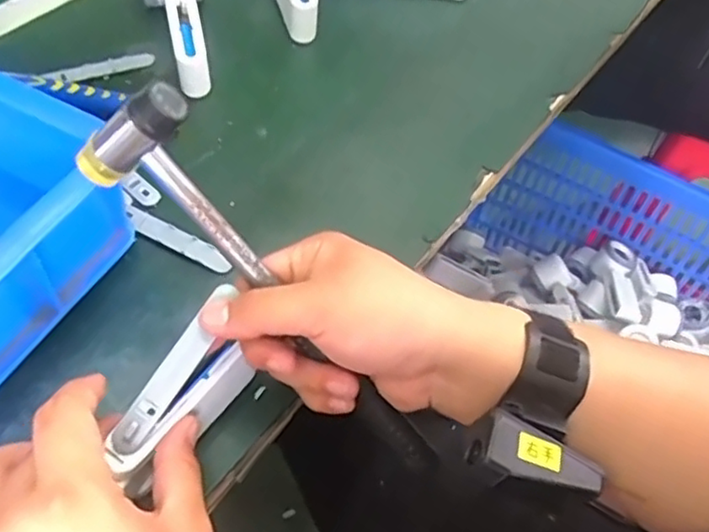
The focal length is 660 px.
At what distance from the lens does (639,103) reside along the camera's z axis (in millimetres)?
953

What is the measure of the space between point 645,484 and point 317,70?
40.3 centimetres

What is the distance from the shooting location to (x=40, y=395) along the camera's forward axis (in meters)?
0.382

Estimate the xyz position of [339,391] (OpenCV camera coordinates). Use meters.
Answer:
(-0.007, 0.064, 0.334)

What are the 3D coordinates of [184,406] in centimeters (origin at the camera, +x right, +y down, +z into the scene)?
(-8.9, 7.4, 34.4)

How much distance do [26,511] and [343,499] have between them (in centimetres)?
35.8

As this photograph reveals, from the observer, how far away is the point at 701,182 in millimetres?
1011

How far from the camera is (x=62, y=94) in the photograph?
19.40 inches

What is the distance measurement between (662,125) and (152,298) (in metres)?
0.832

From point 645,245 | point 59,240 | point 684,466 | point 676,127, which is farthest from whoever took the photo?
point 645,245

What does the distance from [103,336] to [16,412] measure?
2.51 inches

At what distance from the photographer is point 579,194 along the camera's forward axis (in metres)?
1.090

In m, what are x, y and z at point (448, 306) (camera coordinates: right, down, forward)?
(0.047, 0.020, 0.330)

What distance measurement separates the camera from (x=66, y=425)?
0.264 meters

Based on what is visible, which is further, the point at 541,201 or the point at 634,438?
the point at 541,201

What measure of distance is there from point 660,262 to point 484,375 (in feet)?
2.954

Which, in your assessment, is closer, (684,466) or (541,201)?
(684,466)

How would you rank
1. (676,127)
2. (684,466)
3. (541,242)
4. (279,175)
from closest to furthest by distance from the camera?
(684,466), (279,175), (676,127), (541,242)

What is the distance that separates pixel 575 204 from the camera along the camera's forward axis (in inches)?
43.95

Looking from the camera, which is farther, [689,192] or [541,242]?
[541,242]

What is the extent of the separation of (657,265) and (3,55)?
995mm

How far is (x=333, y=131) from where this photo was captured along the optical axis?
0.518 m

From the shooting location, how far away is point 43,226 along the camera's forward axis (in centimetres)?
35.8
